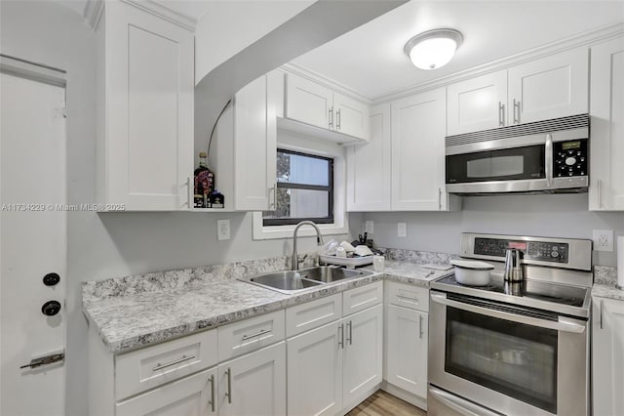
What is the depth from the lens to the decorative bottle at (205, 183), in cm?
176.7
